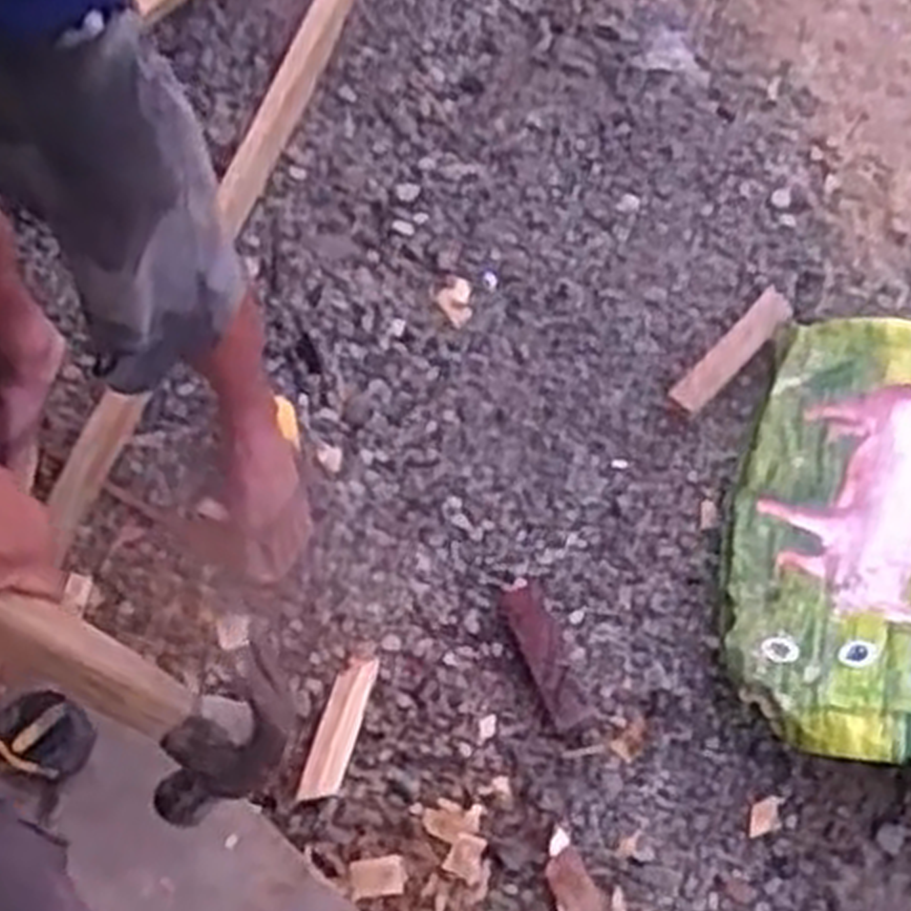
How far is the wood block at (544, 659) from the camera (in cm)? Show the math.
Edges: (512, 584), (580, 732)
Actual size: about 20.6 cm
Size in the image = sqrt((580 - 512)^2 + (732 - 584)^2) = 163 px
Focal length: about 1370 px
Distance = focal length * actual size / size in the image = 1370 * 20.6 / 163 = 173.1 cm
